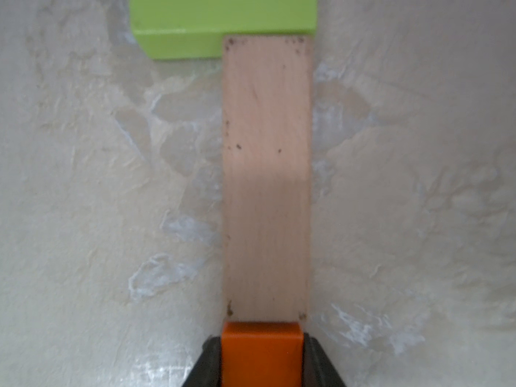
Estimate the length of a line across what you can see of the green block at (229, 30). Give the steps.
Actual size ≈ 6.0 cm
Opposite edges: (131, 30), (315, 30)
Size in pixels = 315 - 131 = 184 px
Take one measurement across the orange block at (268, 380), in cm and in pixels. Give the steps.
Actual size ≈ 2.7 cm
Opposite edges: (221, 380), (301, 380)
Size in pixels = 301 - 221 = 80 px
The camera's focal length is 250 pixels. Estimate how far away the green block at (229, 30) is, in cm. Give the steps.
Distance = focal length · actual size / size in pixels = 250 · 6.0 / 184 = 8.2 cm
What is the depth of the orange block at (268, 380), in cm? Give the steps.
Distance = focal length · actual size / size in pixels = 250 · 2.7 / 80 = 8.4 cm
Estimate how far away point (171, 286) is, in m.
0.099
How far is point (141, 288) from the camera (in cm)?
9.9
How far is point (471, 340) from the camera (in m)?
0.100
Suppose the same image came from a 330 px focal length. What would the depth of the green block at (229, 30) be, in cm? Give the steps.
Distance = focal length · actual size / size in pixels = 330 · 6.0 / 184 = 10.8 cm
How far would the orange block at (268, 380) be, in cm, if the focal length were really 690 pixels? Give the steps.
Distance = focal length · actual size / size in pixels = 690 · 2.7 / 80 = 23.3 cm
